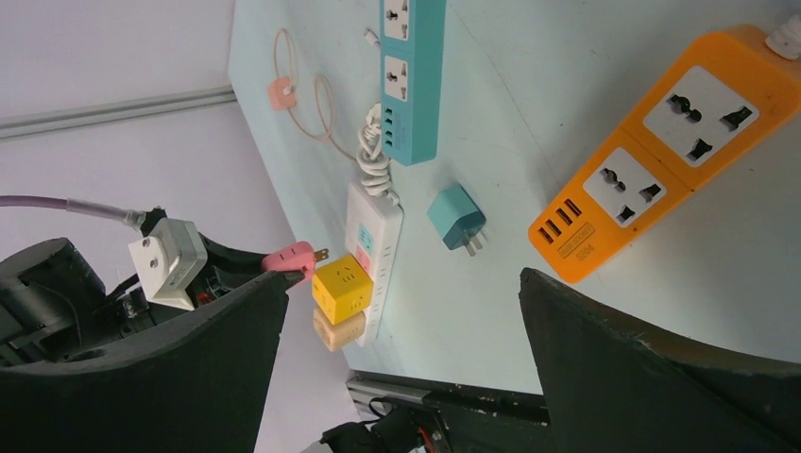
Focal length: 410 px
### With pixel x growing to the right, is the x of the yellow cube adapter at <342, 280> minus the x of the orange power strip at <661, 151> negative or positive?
Negative

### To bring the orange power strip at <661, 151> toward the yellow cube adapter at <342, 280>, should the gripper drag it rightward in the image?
No

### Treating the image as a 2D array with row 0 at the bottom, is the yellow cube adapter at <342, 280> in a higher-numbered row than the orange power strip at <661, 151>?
No

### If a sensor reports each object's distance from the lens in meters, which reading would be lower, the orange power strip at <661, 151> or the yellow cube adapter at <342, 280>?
The orange power strip

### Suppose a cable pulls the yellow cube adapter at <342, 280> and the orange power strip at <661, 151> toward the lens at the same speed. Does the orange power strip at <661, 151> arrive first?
Yes

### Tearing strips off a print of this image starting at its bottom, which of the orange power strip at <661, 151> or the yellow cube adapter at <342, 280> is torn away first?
The yellow cube adapter

